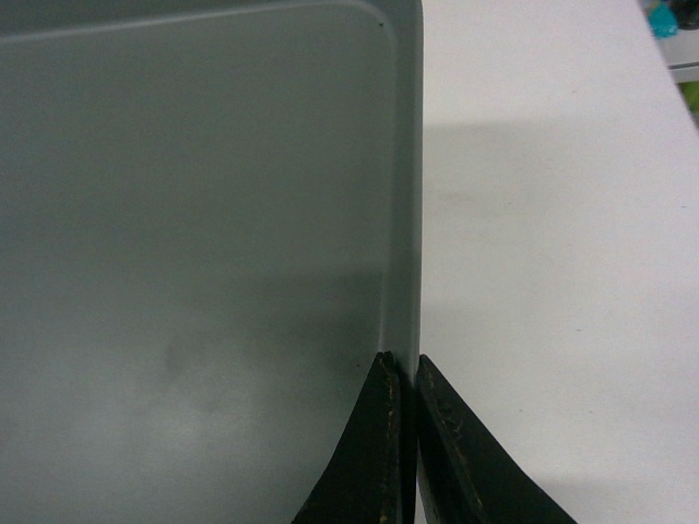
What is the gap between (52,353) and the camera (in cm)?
12.1

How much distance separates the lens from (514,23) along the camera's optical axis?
0.30 m

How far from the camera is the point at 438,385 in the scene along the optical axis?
86 mm

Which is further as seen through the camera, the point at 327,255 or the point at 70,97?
the point at 70,97

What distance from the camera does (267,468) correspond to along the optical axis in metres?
0.10

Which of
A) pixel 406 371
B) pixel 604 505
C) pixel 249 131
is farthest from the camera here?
pixel 604 505

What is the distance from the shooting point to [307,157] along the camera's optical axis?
0.426ft

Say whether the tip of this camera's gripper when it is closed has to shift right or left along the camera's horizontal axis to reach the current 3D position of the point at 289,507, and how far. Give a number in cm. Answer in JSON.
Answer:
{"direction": "left", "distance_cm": 2.6}

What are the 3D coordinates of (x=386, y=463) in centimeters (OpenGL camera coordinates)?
(0.4, -3.0, -6.8)

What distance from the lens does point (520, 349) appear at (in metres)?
0.21

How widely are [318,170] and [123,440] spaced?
0.286ft

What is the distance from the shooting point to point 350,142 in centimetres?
13.3

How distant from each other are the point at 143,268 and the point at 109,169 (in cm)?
4.3

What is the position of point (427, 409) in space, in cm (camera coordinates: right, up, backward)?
(1.2, -2.5, -8.0)

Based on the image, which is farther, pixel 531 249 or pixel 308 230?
pixel 531 249

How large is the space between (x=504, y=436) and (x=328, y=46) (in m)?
0.18

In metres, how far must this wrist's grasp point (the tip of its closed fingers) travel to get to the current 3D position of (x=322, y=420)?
0.02

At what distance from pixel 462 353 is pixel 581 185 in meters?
0.12

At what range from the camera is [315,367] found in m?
0.11

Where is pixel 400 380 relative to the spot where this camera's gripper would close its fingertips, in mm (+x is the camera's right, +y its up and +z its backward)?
(-1, 0, 11)

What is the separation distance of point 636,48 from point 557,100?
66 millimetres

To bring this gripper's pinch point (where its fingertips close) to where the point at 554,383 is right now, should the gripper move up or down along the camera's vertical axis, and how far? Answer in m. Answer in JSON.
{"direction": "down", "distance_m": 0.030}

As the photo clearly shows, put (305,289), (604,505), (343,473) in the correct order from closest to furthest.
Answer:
(343,473) < (305,289) < (604,505)

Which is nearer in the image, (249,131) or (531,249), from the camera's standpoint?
(249,131)

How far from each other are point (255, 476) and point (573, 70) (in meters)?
0.30

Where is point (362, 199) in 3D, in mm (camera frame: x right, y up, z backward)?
(1, 21, -127)

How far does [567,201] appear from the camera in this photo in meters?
0.24
